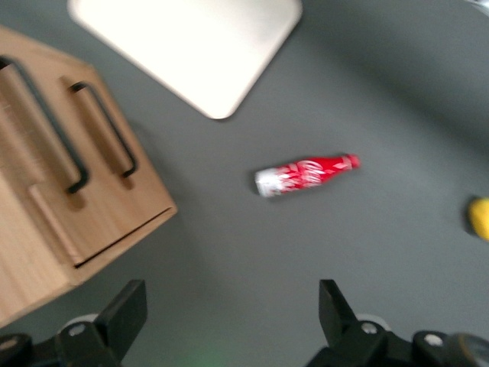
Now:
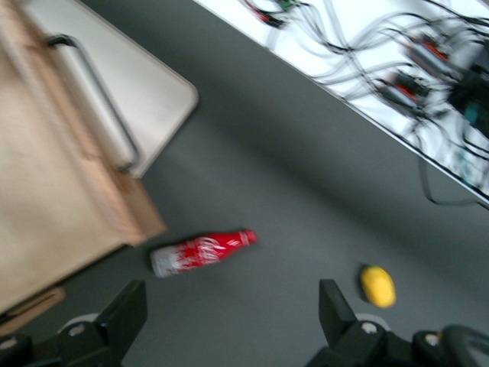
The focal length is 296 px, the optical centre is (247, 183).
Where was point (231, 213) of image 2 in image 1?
[333, 138]
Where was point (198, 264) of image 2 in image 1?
[300, 186]
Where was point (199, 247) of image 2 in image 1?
[302, 170]
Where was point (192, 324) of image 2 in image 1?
[290, 243]
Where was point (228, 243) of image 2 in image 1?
[330, 167]
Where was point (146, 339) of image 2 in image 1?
[248, 253]
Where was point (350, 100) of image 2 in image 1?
out of view
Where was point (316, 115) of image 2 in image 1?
[439, 24]
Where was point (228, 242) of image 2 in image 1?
[331, 167]
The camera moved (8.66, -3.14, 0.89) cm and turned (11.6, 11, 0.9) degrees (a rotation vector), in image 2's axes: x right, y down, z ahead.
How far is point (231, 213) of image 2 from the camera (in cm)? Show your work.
Match in image 1: (333, 138)
Lens distortion: small
With the camera's turn undone = (333, 138) rotated by (-11.6, -11, -0.9) degrees = (273, 198)
Disparity in x = 273 - 231 = 42 px
Pixels from centre = 273 - 247 = 26 px
Depth = (focal length · move right - pixels from centre · move ahead) / disparity = (296 · 8.66 - 26 · 0.89) / 42 = (2563.36 - 23.14) / 42 = 2540.22 / 42 = 60.5 cm
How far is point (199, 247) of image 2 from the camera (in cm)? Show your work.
Match in image 1: (302, 170)
Lens distortion: small
With the camera's turn undone = (302, 170) rotated by (-11.6, -11, -0.9) degrees = (245, 230)
Disparity in x = 245 - 199 = 46 px
Pixels from centre = 245 - 247 = -2 px
Depth = (focal length · move right - pixels from centre · move ahead) / disparity = (296 · 8.66 - (-2) · 0.89) / 46 = (2563.36 - (-1.78)) / 46 = 2565.14 / 46 = 55.8 cm
